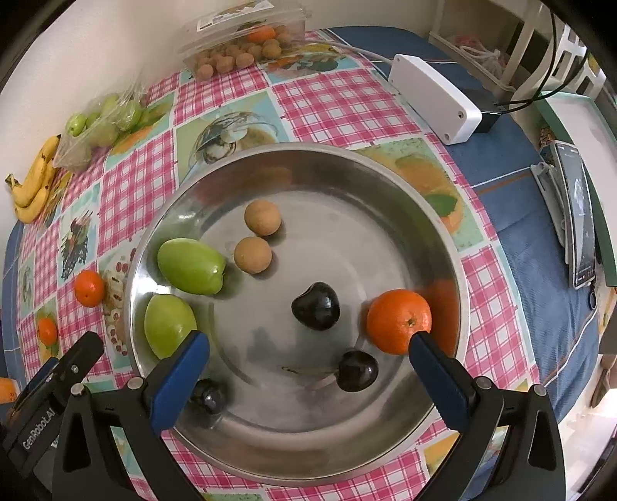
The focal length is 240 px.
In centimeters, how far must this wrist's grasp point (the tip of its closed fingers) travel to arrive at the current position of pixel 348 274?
4.9

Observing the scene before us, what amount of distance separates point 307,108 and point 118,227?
0.231 meters

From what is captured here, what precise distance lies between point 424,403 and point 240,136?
0.853 feet

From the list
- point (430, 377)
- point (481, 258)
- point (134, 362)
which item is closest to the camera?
point (430, 377)

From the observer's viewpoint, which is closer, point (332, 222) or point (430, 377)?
point (430, 377)

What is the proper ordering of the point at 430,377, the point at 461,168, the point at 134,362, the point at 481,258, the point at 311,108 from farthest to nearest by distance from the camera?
the point at 311,108, the point at 461,168, the point at 481,258, the point at 134,362, the point at 430,377

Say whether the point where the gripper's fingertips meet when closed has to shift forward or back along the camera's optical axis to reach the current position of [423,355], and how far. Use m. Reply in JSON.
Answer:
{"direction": "back", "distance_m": 0.041}

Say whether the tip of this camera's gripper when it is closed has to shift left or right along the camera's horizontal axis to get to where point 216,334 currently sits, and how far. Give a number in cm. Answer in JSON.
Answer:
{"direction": "left", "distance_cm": 6.6}

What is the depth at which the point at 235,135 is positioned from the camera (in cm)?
19.7

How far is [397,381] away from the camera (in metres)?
0.135

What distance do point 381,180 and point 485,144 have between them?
0.169 m

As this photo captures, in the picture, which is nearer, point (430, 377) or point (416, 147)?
point (430, 377)

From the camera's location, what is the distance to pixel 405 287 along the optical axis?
149 mm

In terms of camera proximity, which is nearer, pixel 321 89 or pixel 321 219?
pixel 321 219

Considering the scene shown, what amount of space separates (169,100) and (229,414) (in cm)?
38.4

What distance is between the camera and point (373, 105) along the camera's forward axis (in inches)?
7.69

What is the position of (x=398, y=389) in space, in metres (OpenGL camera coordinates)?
(0.060, -0.082, -0.132)

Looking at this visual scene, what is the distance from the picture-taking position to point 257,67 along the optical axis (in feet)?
0.747

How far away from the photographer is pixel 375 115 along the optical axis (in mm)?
192

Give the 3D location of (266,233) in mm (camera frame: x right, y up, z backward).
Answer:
(-27, 21, -157)

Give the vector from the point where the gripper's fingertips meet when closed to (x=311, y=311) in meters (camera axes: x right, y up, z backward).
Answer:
(0.001, 0.009, -0.005)

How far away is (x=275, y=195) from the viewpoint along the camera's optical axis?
0.563ft

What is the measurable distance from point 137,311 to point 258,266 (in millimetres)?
99

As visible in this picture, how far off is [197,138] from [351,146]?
0.513 ft

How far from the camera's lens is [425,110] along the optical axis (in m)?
0.179

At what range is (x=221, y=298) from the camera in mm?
162

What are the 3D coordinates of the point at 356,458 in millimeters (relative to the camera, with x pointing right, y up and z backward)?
(30, -117, -106)
